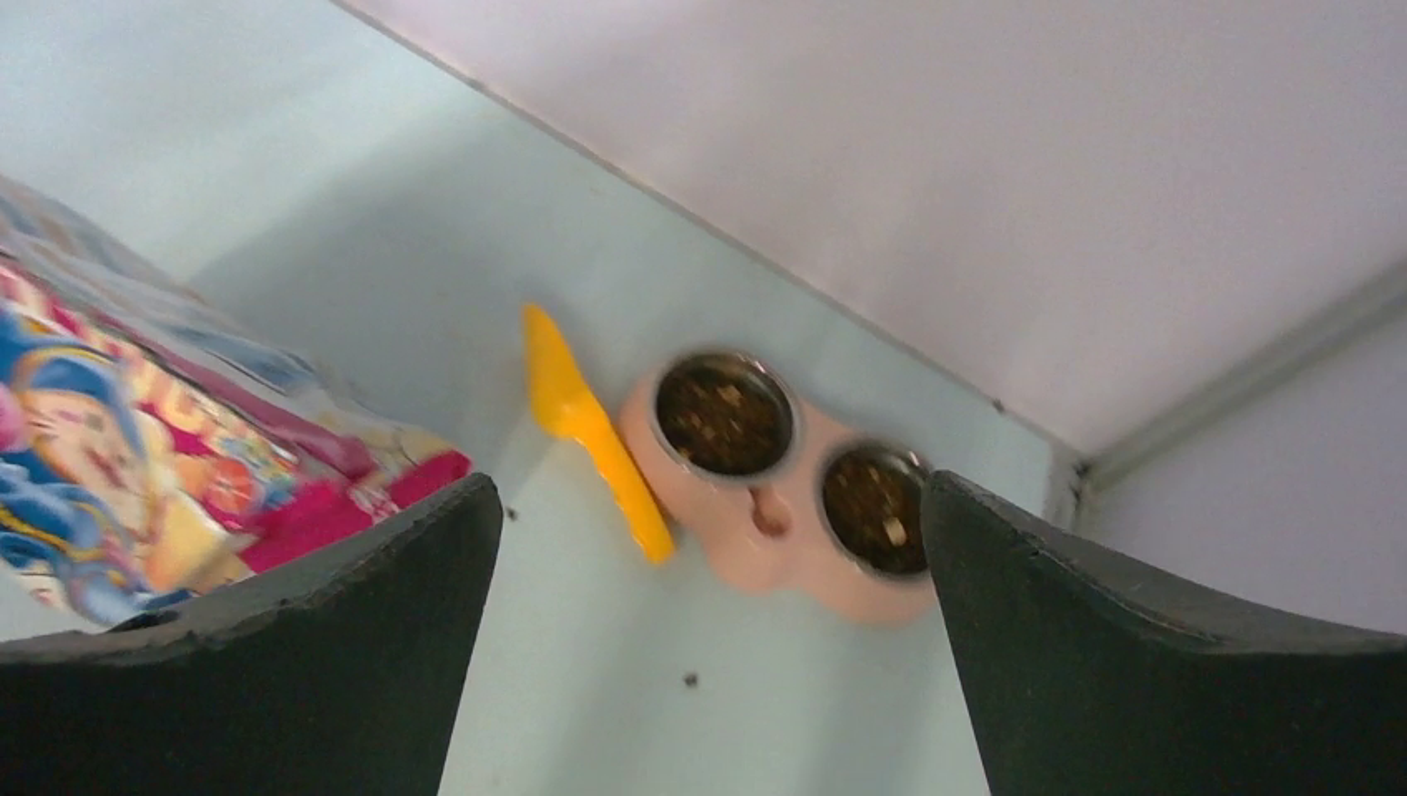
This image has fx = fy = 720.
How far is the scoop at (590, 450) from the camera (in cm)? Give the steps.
Real span ≈ 20.9 cm
Endpoints: (522, 330), (654, 562)
Span in pixels = √((654 - 522)² + (562 - 330)²) = 267 px
Depth = focal length × real span / span in pixels = 720 × 20.9 / 267 = 56.4 cm
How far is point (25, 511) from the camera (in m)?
0.307
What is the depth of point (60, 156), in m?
0.565
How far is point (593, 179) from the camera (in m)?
0.746
